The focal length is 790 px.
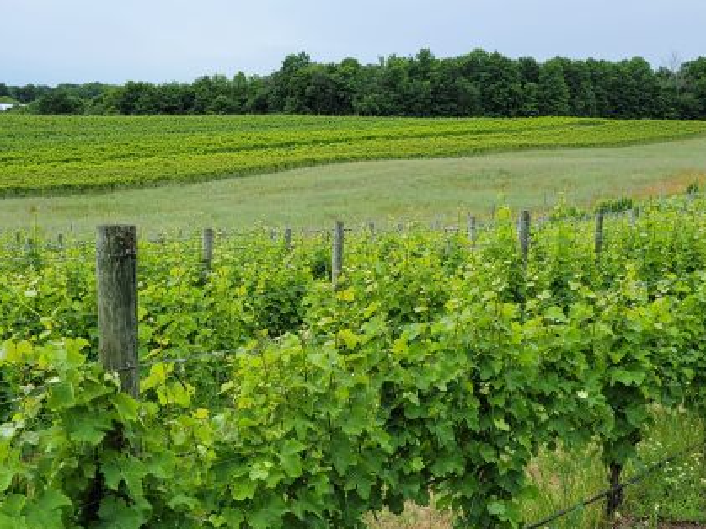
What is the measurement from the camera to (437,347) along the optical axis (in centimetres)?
440

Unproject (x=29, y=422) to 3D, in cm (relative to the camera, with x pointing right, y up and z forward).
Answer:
(-117, -57, 281)

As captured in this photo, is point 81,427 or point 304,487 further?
point 304,487

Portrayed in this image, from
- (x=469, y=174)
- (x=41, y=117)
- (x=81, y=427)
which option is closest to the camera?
(x=81, y=427)

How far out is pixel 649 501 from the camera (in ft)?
19.2

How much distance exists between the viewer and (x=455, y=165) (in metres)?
44.9

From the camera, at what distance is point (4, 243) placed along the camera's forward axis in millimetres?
15541

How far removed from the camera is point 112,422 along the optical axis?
2884 mm

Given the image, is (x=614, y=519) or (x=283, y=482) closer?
(x=283, y=482)

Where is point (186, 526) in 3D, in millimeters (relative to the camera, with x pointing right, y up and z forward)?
(-638, -1001, 2989)

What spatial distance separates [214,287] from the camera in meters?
8.41

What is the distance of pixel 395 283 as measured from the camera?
8508 mm

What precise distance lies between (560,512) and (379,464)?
2.05m

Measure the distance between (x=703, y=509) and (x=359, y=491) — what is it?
3.29 metres

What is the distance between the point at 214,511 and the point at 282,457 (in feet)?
1.18

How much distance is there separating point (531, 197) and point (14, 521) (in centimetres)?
3430

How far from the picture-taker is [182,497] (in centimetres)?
291

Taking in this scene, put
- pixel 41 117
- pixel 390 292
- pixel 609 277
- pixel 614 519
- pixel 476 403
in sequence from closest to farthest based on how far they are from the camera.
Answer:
pixel 476 403 < pixel 614 519 < pixel 390 292 < pixel 609 277 < pixel 41 117

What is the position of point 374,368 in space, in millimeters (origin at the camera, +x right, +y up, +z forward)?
(114, -551, 4224)

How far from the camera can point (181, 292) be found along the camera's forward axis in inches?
308

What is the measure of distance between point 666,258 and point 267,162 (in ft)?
125

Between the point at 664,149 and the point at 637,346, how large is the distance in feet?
190
